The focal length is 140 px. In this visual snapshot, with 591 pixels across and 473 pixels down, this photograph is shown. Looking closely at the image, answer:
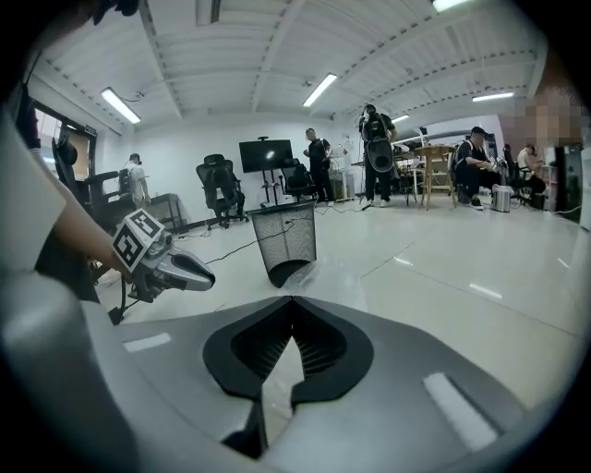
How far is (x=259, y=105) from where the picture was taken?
2.81 meters

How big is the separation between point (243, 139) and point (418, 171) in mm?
5019

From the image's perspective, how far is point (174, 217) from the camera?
245.2 centimetres

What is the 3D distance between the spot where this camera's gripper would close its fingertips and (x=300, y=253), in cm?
37.8

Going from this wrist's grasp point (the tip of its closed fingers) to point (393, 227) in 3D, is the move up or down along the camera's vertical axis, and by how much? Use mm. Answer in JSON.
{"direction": "up", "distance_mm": 89}

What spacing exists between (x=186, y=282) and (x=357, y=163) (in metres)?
2.60

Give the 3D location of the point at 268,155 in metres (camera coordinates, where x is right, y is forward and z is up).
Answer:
(-0.600, 2.899, 1.747)

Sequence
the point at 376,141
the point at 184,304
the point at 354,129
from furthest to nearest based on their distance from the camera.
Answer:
the point at 354,129 → the point at 376,141 → the point at 184,304

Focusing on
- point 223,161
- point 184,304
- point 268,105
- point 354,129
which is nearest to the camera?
point 184,304

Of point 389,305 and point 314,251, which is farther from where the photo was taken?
point 314,251

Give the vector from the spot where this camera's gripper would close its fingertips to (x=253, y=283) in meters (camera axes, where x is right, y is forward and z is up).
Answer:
(-0.156, 0.416, -0.147)

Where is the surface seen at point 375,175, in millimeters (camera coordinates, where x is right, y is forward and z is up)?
(1162, 1766, 833)

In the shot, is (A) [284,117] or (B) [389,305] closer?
(B) [389,305]

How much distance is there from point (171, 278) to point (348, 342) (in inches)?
10.98

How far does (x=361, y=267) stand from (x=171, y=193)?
355.4 cm

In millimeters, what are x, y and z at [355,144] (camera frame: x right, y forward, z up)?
(2066, 4034, 2979)

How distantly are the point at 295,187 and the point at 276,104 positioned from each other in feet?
8.02

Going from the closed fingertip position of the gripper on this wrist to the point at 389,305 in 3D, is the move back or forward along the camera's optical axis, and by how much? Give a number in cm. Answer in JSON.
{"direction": "forward", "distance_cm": 19.7}

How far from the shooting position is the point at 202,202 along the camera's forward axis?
289.5 centimetres

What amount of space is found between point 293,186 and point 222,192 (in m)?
1.50

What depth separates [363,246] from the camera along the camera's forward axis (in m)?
0.69

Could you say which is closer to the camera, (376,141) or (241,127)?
(376,141)

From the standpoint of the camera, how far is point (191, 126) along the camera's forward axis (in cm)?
238.6

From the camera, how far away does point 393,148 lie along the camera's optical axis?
155.3 cm

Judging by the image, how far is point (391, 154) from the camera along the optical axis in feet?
4.58

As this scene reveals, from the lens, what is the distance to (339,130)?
12.277ft

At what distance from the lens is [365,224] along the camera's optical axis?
3.542 feet
